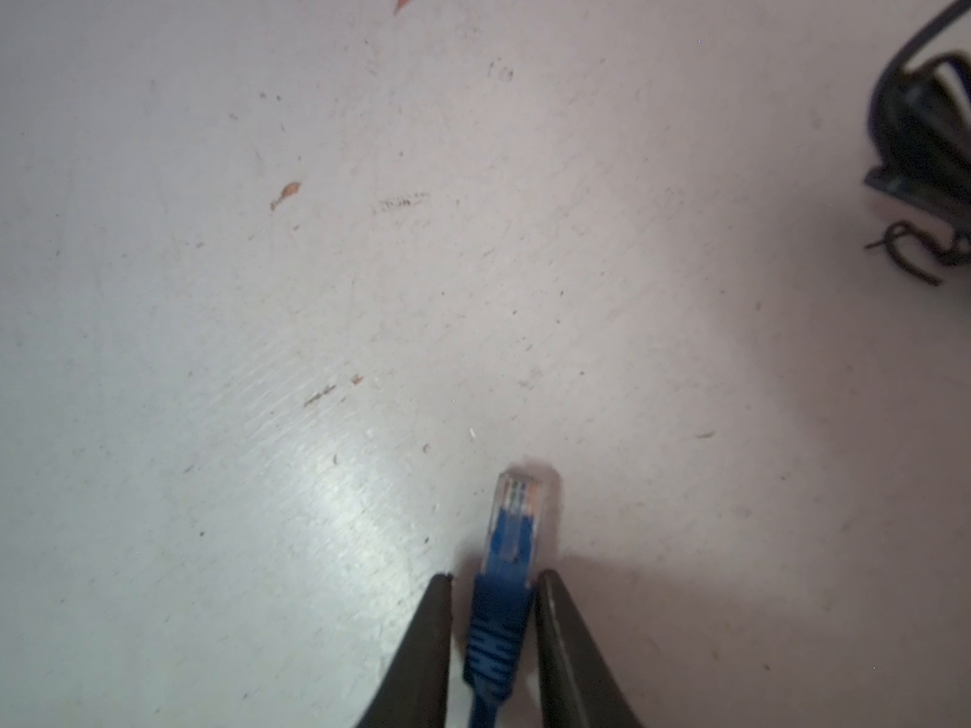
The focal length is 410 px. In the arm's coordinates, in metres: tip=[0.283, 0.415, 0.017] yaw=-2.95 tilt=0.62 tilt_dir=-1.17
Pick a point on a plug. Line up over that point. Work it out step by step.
Plug: pixel (517, 523)
Spot straight below the gripper: (482, 596)
Error right in the picture ~ 0.008 m
Error up in the picture ~ 0.016 m
Picture right, in the arm's axes = (cos(yaw), sin(yaw)) = (cos(-2.95), sin(-2.95)) = (-0.982, -0.190)
Picture up, in the arm's axes = (-sin(yaw), cos(yaw)) = (0.190, -0.982)
Move = error right * picture right + error up * picture up = 0.008 * (-0.982, -0.190) + 0.016 * (0.190, -0.982) = (-0.005, -0.017) m
Target = tip + move = (0.283, 0.415) + (-0.005, -0.017) = (0.278, 0.398) m
Length of the move = sqrt((-0.005)**2 + (-0.017)**2) = 0.018 m
Lined up before moving (within 0.02 m)? 0.018 < 0.02, so yes
